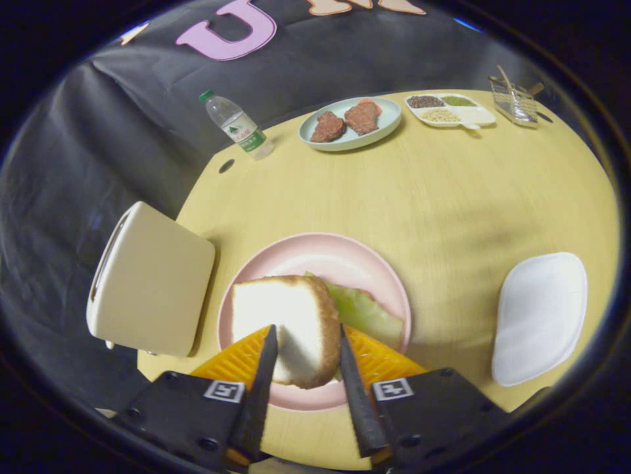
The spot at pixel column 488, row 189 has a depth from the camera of 0.20 m.
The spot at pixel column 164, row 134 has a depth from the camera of 0.58 m.
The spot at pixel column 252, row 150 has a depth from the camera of 0.44 m.
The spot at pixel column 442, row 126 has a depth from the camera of 0.28 m.
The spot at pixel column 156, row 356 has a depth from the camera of 0.26 m.
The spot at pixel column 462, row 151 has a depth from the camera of 0.24 m.
